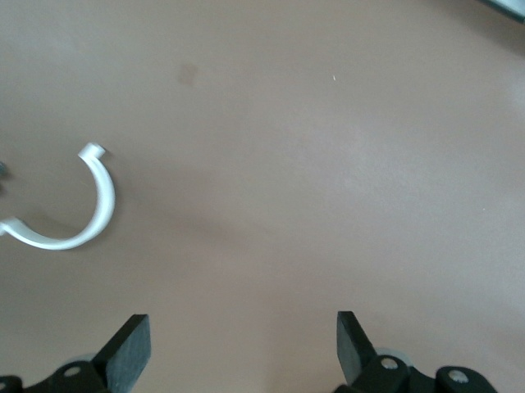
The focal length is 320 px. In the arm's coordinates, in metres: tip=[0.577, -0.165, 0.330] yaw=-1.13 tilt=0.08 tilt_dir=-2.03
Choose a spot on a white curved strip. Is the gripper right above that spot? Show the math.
White curved strip: at (90, 155)
Spot straight below the gripper: (247, 208)
Offset right in the picture ≈ -0.223 m
Offset up in the picture ≈ 0.088 m
Picture right, in the arm's axes = (cos(yaw), sin(yaw)) = (cos(-1.13), sin(-1.13)) = (0.427, -0.904)
Picture up, in the arm's axes = (-sin(yaw), cos(yaw)) = (0.904, 0.427)
Move = offset right · picture right + offset up · picture up = -0.223 · (0.427, -0.904) + 0.088 · (0.904, 0.427) = (-0.016, 0.239) m
New position = tip + move = (0.577, -0.165) + (-0.016, 0.239) = (0.561, 0.074) m
Distance to move = √((-0.016)² + 0.239²) = 0.240 m
Lined up (within 0.02 m)? 0.240 ≥ 0.02, so no
